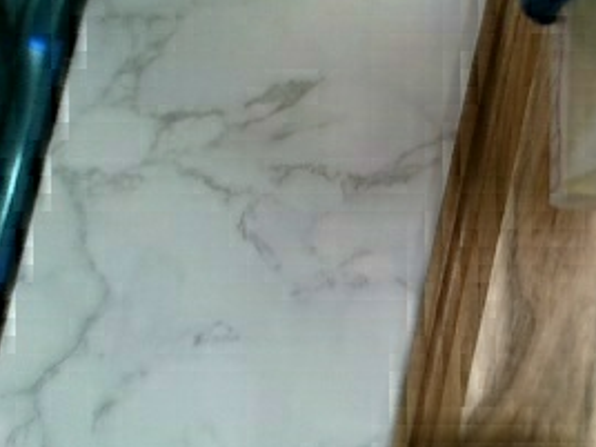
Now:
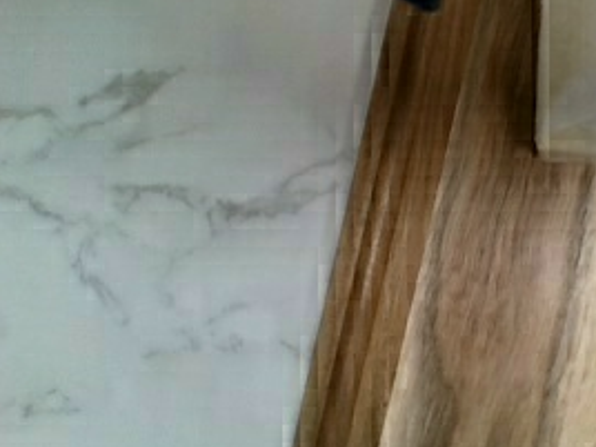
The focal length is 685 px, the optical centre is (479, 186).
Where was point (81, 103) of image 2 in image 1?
[245, 106]
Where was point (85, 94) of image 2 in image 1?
[249, 99]
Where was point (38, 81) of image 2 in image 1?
[214, 90]
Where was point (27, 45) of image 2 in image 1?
[206, 65]
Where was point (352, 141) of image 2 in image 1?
[449, 127]
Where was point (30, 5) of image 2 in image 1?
[208, 36]
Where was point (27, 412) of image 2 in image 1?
[198, 340]
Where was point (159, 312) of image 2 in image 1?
[303, 259]
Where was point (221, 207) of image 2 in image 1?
[351, 179]
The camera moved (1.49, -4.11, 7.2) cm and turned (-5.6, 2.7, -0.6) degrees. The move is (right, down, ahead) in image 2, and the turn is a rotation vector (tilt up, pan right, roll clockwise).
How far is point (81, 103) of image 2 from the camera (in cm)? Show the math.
In image 1: (245, 106)
Lens distortion: small
Without the rotation = (245, 106) rotated by (5.6, -2.7, 0.6) degrees = (205, 32)
Shift in x = 205 − 81 = 124 px
Pixels from centre = 205 − 479 = -274 px
Depth = (focal length × move right − pixels from centre × move ahead) / shift = (685 × 1.49 − (-274) × 7.2) / 124 = (1020.65 − (-1972.8)) / 124 = 2993.45 / 124 = 24.1 cm
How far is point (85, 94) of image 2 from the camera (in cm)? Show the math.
In image 1: (249, 99)
Lens distortion: small
Without the rotation = (249, 99) rotated by (5.6, -2.7, 0.6) degrees = (209, 25)
Shift in x = 209 − 85 = 124 px
Pixels from centre = 209 − 479 = -270 px
Depth = (focal length × move right − pixels from centre × move ahead) / shift = (685 × 1.49 − (-270) × 7.2) / 124 = (1020.65 − (-1944)) / 124 = 2964.65 / 124 = 23.9 cm
